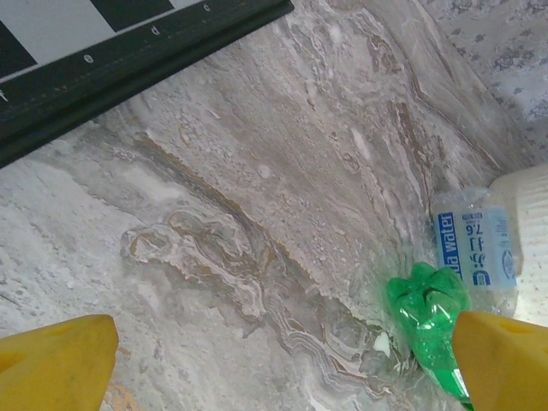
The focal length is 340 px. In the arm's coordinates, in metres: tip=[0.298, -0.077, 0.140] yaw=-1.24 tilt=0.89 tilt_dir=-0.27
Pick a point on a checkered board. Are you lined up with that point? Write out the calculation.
Checkered board: at (77, 56)
Where the gripper would land if lowered vertically: (158, 310)
Offset right in the picture: about -0.058 m
Offset up in the picture: about 0.116 m
Picture right, in the arm's axes = (cos(yaw), sin(yaw)) = (cos(-1.24), sin(-1.24)) = (0.325, -0.946)
Picture up, in the arm's axes = (-sin(yaw), cos(yaw)) = (0.946, 0.325)
Move = offset right * picture right + offset up * picture up = -0.058 * (0.325, -0.946) + 0.116 * (0.946, 0.325) = (0.091, 0.093) m
Goal = tip + move = (0.298, -0.077) + (0.091, 0.093) = (0.389, 0.016) m
Length of the move = sqrt(0.091^2 + 0.093^2) = 0.130 m
Lined up (within 0.02 m)? 0.130 >= 0.02, so no
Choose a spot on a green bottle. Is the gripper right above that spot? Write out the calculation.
Green bottle: at (426, 301)
Where the gripper would land if lowered vertically: (158, 310)
Offset right in the picture: about 0.187 m
Offset up in the picture: about 0.003 m
Picture right, in the arm's axes = (cos(yaw), sin(yaw)) = (cos(-1.24), sin(-1.24)) = (0.325, -0.946)
Picture up, in the arm's axes = (-sin(yaw), cos(yaw)) = (0.946, 0.325)
Move = offset right * picture right + offset up * picture up = 0.187 * (0.325, -0.946) + 0.003 * (0.946, 0.325) = (0.064, -0.176) m
Goal = tip + move = (0.298, -0.077) + (0.064, -0.176) = (0.362, -0.253) m
Length of the move = sqrt(0.064^2 + (-0.176)^2) = 0.187 m
Lined up (within 0.02 m)? 0.187 >= 0.02, so no
